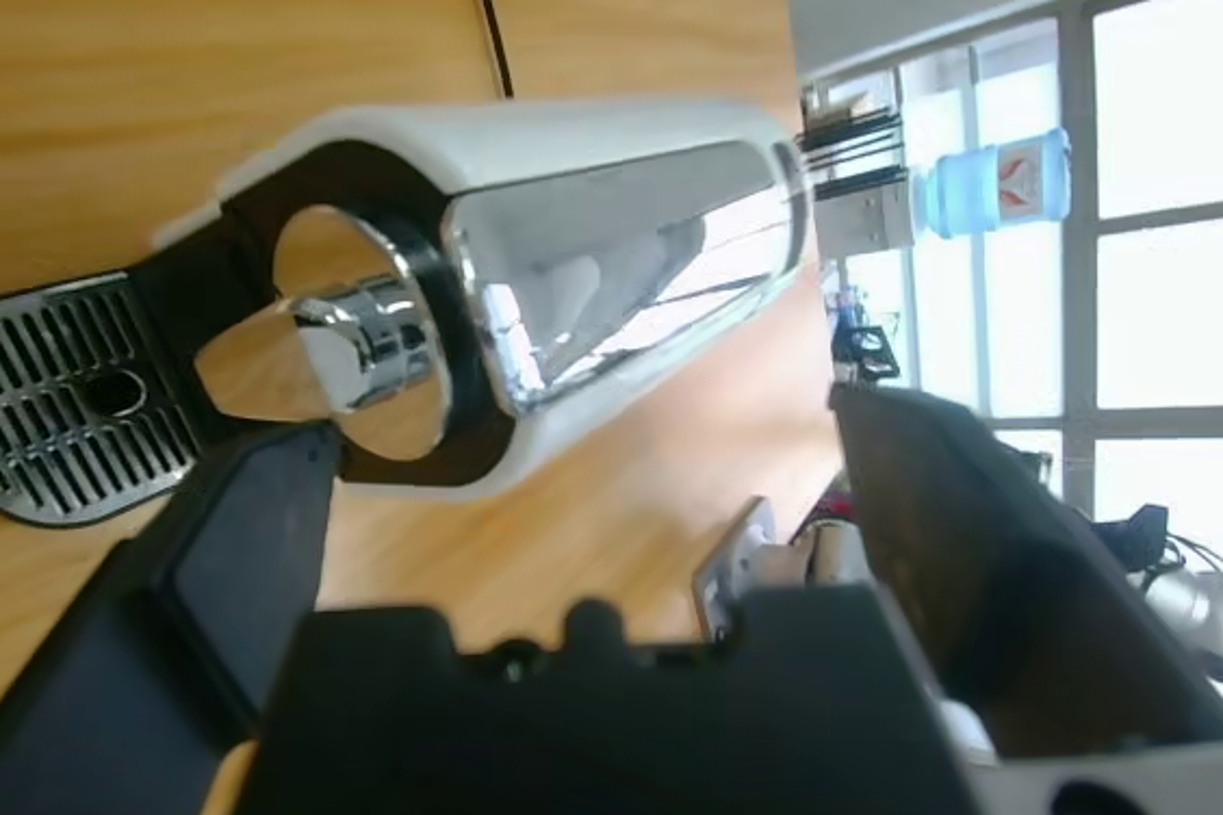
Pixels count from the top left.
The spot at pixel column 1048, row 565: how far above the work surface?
The spot at pixel column 1048, row 565 is 308 mm above the work surface.

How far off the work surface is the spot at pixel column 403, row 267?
The spot at pixel column 403, row 267 is 195 mm above the work surface.

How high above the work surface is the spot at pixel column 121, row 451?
Measured up from the work surface, the spot at pixel column 121, row 451 is at 25 mm.

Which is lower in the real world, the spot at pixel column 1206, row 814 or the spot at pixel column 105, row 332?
The one that's lower is the spot at pixel column 105, row 332.

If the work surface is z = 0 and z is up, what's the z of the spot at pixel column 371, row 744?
Relative to the work surface, the height of the spot at pixel column 371, row 744 is 269 mm.

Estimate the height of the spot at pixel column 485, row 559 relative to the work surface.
Relative to the work surface, the height of the spot at pixel column 485, row 559 is 0 mm.

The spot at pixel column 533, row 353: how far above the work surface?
Measured up from the work surface, the spot at pixel column 533, row 353 is at 213 mm.

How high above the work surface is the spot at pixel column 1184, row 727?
Relative to the work surface, the height of the spot at pixel column 1184, row 727 is 319 mm.

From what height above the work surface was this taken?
The camera is 311 mm above the work surface.

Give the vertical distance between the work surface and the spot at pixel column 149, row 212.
Relative to the work surface, the height of the spot at pixel column 149, row 212 is 0 mm.

